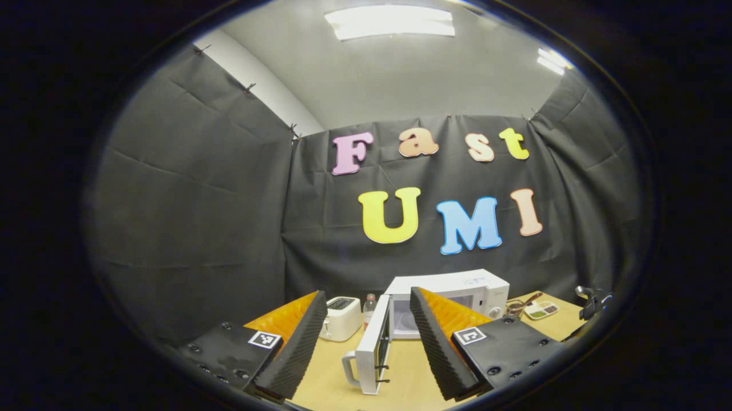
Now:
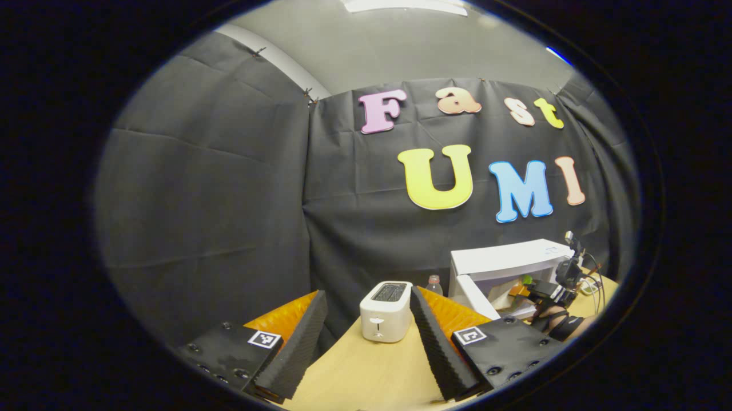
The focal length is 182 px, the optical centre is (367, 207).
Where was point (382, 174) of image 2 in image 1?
[345, 212]
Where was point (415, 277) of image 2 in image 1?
hidden
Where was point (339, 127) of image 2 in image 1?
[314, 167]
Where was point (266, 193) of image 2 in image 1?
[252, 223]
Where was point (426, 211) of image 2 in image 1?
[377, 244]
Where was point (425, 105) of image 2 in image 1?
[389, 148]
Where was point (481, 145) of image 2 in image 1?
[433, 186]
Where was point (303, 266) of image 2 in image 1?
[280, 282]
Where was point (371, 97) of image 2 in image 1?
[343, 139]
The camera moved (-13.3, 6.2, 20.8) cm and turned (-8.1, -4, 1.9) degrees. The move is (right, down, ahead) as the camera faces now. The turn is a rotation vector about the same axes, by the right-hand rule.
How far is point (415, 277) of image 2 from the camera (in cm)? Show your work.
In image 1: hidden, so can't triangulate
Depth by eye ≈ 76.7 cm
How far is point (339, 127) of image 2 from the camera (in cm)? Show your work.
In image 1: (314, 167)
Lens distortion: too large to triangulate
Depth by eye ≈ 100.0 cm
